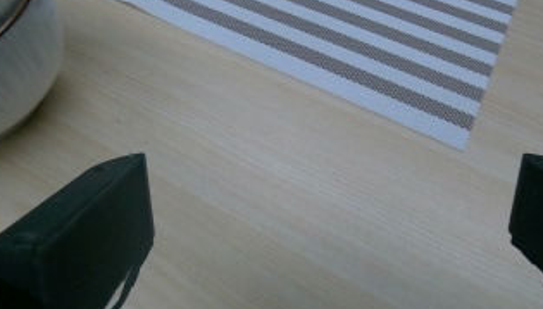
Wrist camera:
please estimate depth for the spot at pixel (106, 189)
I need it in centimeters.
7.2 cm.

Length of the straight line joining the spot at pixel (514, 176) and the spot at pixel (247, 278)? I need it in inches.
5.4 in.

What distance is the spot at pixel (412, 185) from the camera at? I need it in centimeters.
17.5 cm.

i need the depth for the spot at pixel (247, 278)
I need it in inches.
6.1 in.

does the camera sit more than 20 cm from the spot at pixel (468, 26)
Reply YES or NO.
YES.

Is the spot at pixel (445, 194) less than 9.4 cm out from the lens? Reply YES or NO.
NO.

